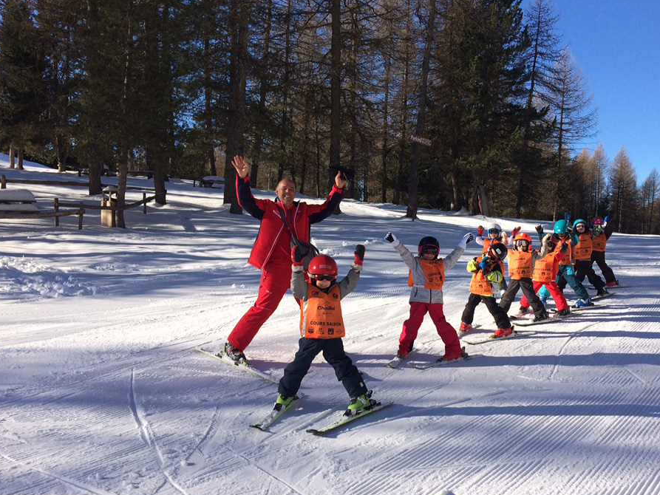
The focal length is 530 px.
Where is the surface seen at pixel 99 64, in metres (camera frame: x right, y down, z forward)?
(-6.22, -4.96, 15.18)

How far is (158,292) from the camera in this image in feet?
29.8

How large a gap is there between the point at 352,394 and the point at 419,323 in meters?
1.71

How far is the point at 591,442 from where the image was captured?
369cm

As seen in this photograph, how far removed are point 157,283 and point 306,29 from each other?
11.0 m

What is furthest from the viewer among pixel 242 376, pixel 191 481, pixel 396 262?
pixel 396 262

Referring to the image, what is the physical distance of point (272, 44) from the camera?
69.3 feet

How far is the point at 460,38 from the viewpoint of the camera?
82.1ft

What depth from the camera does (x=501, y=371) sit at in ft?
17.2

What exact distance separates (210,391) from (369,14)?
16780mm

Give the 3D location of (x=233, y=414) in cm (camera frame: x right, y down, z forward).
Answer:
(-76, 134, 433)

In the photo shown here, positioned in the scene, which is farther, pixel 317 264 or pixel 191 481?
pixel 317 264

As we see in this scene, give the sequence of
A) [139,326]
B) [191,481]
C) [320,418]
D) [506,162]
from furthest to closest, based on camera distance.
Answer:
[506,162]
[139,326]
[320,418]
[191,481]

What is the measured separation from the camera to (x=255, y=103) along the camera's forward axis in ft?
64.7

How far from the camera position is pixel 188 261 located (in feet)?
38.4

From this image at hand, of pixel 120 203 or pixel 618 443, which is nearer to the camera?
pixel 618 443

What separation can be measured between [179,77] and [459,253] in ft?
43.2

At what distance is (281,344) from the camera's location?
6.29 meters

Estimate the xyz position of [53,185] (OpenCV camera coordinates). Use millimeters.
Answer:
(-12414, -2804, 25296)

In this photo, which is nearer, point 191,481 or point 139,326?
point 191,481

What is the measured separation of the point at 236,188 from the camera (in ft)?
17.6

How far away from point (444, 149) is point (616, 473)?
24.7 metres

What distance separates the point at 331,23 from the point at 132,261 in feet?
36.9
